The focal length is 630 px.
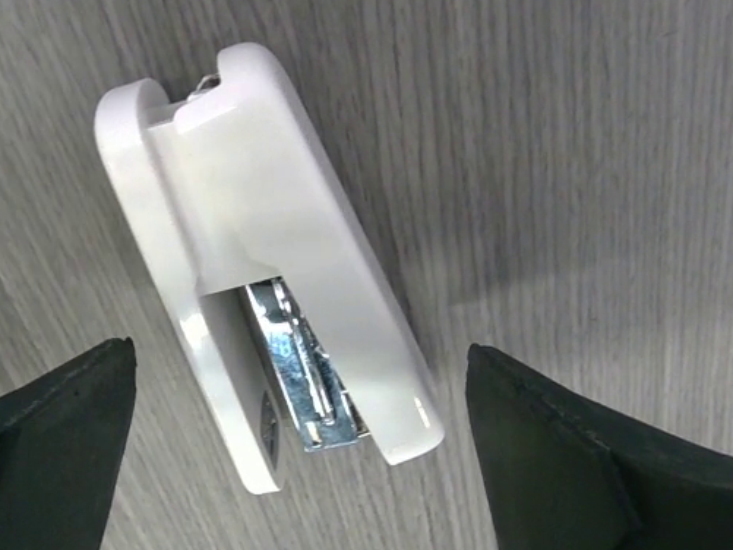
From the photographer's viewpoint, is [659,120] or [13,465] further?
[659,120]

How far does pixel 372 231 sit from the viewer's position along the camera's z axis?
159 millimetres

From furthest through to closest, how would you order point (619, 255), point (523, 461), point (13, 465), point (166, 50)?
point (619, 255), point (166, 50), point (523, 461), point (13, 465)

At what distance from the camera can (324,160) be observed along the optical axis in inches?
5.20

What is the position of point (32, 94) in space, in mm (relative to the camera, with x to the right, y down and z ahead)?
(-76, -41, 138)

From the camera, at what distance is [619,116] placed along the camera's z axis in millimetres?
151

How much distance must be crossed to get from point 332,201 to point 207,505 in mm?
123

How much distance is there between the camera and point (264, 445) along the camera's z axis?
151 mm

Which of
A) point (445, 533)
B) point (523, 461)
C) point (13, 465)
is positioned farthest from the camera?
point (445, 533)

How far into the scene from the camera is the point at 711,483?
0.234 ft

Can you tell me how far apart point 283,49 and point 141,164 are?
4.3 centimetres

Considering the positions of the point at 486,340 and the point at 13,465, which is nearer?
the point at 13,465

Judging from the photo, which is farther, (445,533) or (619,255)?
(445,533)

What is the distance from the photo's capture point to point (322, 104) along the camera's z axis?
0.144 metres

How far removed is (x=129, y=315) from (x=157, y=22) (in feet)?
0.246

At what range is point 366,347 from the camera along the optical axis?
14.1 cm

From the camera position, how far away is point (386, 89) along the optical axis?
0.144 metres

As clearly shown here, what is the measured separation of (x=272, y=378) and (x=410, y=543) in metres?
0.088

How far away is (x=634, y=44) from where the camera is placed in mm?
144

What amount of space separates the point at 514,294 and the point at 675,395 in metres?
0.061

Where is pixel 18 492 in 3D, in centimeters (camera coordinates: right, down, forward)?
(-5.1, 3.2, 8.7)

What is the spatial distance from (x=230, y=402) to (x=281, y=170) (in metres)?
0.056

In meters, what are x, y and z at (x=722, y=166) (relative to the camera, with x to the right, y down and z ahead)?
(0.084, -0.026, 0.158)
